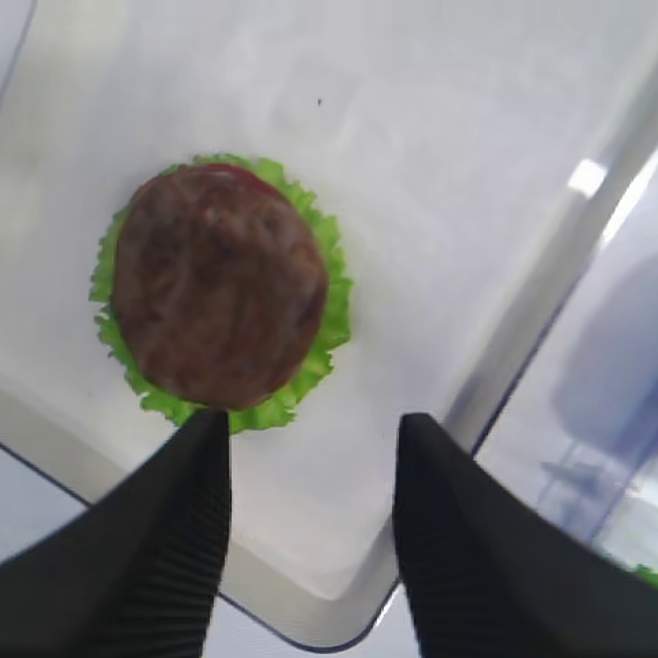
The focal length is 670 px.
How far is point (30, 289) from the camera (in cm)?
33.2
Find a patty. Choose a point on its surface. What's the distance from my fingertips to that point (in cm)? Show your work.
Where the fingertips would meet: pixel (319, 445), depth ≈ 12.2 cm
Patty: pixel (218, 295), depth ≈ 26.8 cm
Ahead = object depth - fingertip depth = 26.8 - 12.2 = 14.6 cm
Right of the fingertips ≈ -4.1 cm
Down from the fingertips ≈ -3.0 cm
Straight-line distance = √(ahead² + right² + down²) = √(14.6² + (-4.1)² + (-3.0)²) = 15.5 cm
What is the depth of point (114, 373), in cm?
32.4
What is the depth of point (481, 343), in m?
0.28
